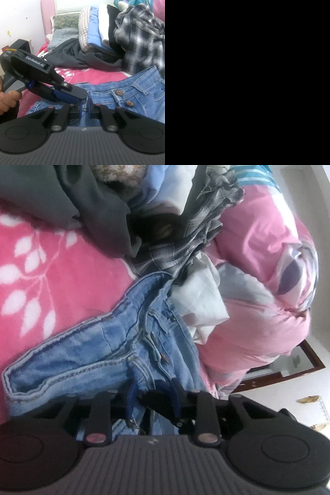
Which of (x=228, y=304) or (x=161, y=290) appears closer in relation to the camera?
(x=161, y=290)

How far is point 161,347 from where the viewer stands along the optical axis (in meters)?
0.272

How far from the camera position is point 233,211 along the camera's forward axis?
40.1 cm

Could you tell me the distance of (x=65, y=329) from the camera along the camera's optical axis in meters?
0.121

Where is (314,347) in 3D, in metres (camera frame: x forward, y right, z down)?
(2.390, 2.423, 0.250)

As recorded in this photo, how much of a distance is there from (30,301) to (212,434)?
11.8cm

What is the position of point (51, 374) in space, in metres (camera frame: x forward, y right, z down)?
(0.091, -0.063, 0.024)

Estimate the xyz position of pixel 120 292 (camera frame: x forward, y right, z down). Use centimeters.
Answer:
(22.5, -5.4, -4.6)

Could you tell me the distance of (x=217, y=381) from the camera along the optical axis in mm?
799

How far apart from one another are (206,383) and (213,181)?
0.674 metres

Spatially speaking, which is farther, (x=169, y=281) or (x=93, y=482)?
(x=169, y=281)

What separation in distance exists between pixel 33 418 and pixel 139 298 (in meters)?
0.225

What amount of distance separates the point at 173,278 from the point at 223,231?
8.12 inches

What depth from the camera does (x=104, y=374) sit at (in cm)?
13.1

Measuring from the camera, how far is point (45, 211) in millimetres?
92

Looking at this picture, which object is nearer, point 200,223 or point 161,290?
point 200,223

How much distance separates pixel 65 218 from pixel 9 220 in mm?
46

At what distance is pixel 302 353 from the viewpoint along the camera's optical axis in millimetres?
2570

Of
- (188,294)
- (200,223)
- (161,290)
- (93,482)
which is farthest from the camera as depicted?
(188,294)

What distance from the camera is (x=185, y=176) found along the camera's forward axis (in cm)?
16.4

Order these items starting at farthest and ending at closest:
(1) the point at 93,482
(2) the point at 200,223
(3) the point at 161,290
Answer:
(3) the point at 161,290 → (2) the point at 200,223 → (1) the point at 93,482

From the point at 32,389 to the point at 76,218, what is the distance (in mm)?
141

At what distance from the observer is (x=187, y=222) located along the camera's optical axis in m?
0.212
